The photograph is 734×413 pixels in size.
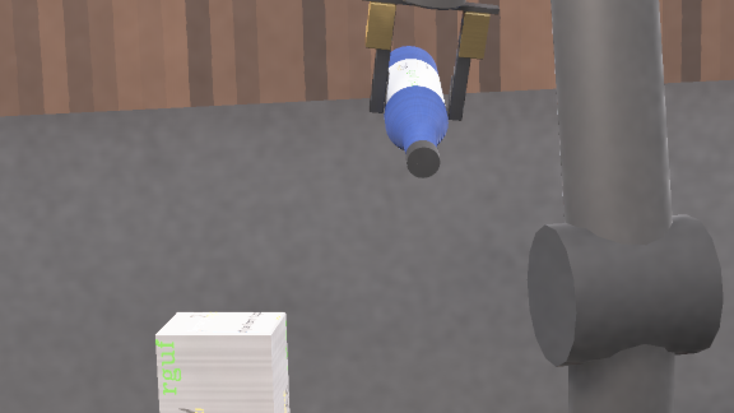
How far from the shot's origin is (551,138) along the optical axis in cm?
267.4

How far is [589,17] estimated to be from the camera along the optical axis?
0.89m

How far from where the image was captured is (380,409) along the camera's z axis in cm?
111.6

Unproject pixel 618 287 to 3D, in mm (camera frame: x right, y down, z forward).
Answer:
(152, 49, 875)

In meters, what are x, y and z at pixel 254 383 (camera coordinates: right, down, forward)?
(-0.045, 0.071, 0.586)

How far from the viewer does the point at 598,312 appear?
872 mm

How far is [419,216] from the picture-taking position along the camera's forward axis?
1.93 meters

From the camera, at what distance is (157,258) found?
67.07 inches

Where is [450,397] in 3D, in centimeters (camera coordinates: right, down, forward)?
(6.6, 15.0, 114.2)

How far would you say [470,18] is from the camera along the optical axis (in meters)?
1.35

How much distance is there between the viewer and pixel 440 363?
1.24 m

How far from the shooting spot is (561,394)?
1.14m
